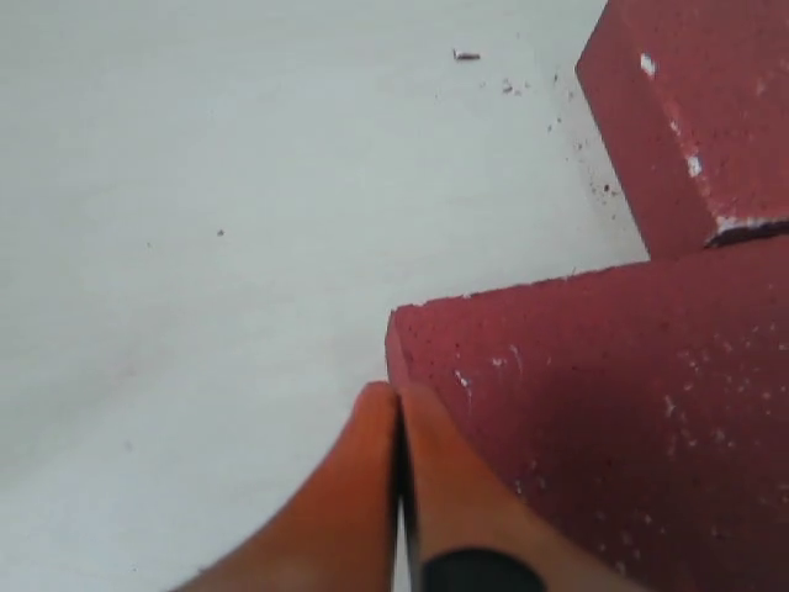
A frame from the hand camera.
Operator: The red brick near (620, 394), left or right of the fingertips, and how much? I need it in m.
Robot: 0.075 m right
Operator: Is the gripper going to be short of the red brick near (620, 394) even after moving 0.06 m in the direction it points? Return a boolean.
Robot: true
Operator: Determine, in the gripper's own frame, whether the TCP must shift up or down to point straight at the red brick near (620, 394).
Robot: down
